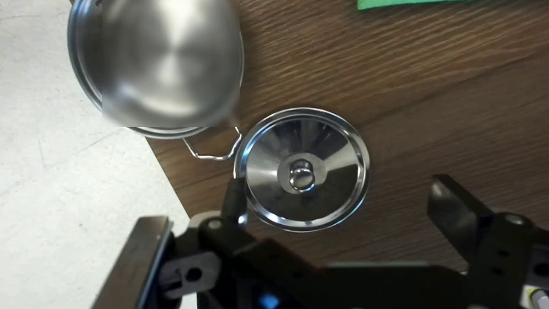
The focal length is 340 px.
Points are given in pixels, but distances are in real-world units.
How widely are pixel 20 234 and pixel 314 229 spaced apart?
125.1 centimetres

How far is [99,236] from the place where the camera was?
111.8 centimetres

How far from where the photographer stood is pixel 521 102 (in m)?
0.216

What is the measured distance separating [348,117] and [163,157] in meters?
0.136

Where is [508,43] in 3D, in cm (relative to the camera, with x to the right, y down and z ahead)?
(14.3, -6.8, 20.3)

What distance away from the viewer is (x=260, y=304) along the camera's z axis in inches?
3.94

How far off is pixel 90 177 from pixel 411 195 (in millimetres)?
1029

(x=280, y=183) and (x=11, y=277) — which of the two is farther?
(x=11, y=277)

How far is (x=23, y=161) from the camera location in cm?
103.5

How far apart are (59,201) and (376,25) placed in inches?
45.90

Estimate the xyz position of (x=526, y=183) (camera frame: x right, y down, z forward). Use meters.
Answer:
(0.180, 0.020, 0.237)

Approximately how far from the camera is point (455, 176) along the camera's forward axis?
23.9cm

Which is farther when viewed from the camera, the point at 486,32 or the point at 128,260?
the point at 486,32

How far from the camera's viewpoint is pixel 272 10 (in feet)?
0.671

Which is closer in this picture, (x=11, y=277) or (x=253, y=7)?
(x=253, y=7)

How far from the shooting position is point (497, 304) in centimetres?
7.3

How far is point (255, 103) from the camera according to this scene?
22.8 cm

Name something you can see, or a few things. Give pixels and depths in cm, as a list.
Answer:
- uncovered pot (172, 68): 22.2 cm
- lid (305, 204): 25.1 cm
